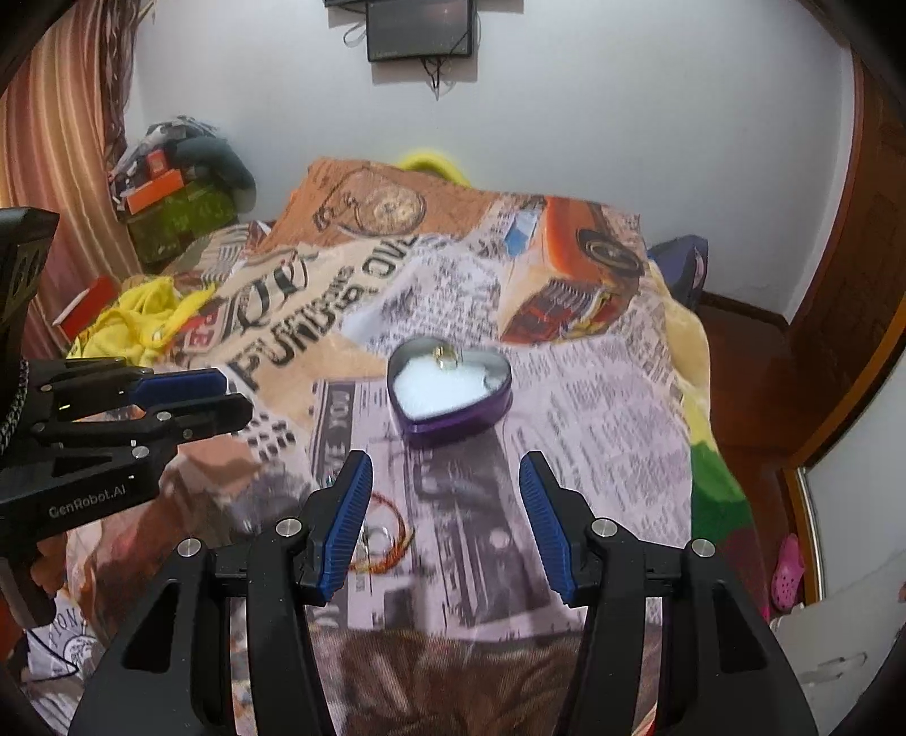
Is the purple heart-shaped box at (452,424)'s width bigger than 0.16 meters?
Nope.
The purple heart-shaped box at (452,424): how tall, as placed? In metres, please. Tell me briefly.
The purple heart-shaped box at (452,424) stands 0.019 meters high.
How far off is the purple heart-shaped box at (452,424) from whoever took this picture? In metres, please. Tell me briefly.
The estimated depth of the purple heart-shaped box at (452,424) from the camera is 0.248 meters.
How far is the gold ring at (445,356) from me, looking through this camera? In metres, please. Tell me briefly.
Looking through the camera, the gold ring at (445,356) is about 0.306 meters away.
